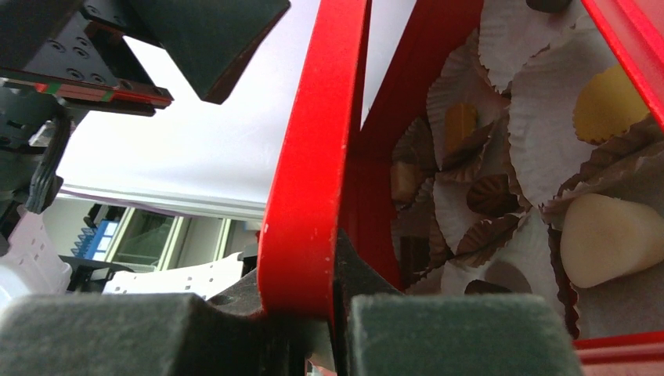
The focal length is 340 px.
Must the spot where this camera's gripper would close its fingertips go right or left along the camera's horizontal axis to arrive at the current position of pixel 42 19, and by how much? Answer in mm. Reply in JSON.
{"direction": "left", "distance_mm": 88}

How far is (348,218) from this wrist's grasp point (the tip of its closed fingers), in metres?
0.158

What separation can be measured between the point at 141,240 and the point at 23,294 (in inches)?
83.22

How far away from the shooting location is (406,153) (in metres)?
0.309

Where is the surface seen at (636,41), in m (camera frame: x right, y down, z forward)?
(0.068, -0.033, 0.076)

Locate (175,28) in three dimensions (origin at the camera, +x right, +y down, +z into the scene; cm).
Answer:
(-9.5, -9.6, 20.2)

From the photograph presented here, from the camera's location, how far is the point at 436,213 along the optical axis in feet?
0.780

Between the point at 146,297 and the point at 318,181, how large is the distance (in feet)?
0.136

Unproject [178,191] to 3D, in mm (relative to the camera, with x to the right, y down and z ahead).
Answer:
(-327, 4, 710)

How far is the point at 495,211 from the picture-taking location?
18.5 centimetres

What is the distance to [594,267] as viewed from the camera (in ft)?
0.383

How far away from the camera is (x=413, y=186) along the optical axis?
294mm

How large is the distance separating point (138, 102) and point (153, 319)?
18.4 centimetres

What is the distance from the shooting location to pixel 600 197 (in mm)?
117

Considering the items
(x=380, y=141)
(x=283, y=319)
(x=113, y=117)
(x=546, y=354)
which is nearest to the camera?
(x=546, y=354)

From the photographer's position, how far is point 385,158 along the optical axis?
336 mm

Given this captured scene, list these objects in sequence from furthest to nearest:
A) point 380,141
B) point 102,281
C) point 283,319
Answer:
1. point 102,281
2. point 380,141
3. point 283,319

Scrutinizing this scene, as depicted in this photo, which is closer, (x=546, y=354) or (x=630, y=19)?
(x=546, y=354)

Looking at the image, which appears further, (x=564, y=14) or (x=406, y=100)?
(x=406, y=100)

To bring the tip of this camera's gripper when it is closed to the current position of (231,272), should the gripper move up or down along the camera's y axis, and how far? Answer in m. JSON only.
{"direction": "down", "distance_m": 0.071}

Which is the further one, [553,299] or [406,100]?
[406,100]

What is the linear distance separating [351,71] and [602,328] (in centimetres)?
12.5

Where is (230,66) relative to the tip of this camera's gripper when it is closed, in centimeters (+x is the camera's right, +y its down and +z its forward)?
(-5.5, -9.0, 4.7)

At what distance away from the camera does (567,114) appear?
0.474 ft

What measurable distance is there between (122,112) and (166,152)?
49.6 centimetres

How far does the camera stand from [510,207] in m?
0.177

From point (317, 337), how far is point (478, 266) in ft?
0.497
